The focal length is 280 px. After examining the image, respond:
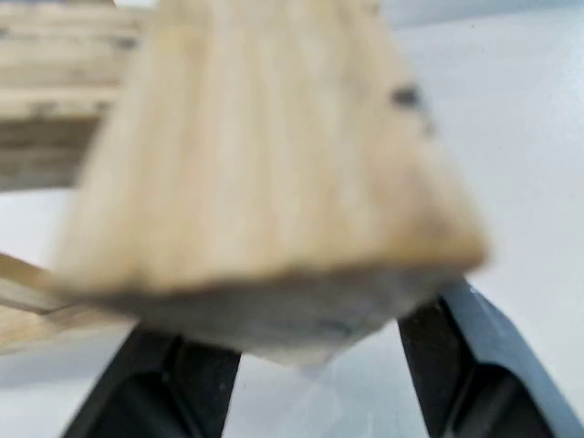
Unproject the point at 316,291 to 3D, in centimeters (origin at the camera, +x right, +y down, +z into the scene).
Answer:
(0.2, 1.1, 5.2)

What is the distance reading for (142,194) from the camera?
0.047 meters

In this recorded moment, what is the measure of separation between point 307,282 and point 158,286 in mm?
24

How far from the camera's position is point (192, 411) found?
0.061m

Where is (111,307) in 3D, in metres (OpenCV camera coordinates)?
(-0.031, 0.012, 0.044)

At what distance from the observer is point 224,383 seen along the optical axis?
0.076 m

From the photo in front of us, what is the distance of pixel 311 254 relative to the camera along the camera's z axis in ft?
0.146

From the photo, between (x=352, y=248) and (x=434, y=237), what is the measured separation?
1.5cm

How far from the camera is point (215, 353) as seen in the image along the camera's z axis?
7.1cm

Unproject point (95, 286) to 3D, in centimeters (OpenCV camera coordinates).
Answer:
(-3.2, 0.8, 4.2)

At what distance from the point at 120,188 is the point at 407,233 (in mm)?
50

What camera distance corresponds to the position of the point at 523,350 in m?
0.056

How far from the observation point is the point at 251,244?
0.044 metres

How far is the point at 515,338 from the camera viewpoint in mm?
58

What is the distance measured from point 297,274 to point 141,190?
0.100ft

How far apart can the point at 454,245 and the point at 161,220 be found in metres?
0.050

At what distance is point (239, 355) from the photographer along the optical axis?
0.300 ft
